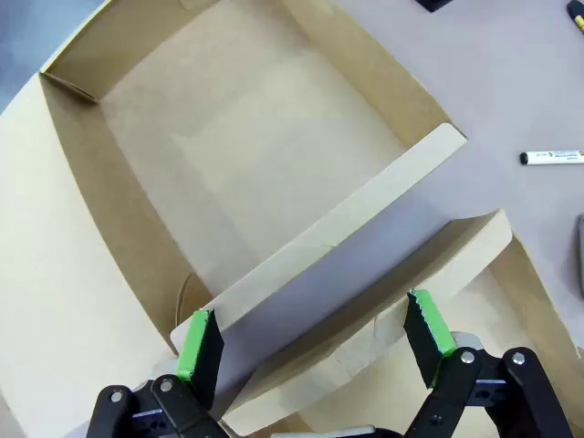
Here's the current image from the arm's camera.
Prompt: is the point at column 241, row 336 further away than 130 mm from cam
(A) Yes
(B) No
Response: A

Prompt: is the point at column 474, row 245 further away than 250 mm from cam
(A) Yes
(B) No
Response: B

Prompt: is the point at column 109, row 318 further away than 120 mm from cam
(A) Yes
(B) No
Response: A

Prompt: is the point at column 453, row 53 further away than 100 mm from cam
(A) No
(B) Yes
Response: B

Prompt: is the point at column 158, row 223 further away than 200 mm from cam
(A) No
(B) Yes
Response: B

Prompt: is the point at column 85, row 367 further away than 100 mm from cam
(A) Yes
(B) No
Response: A

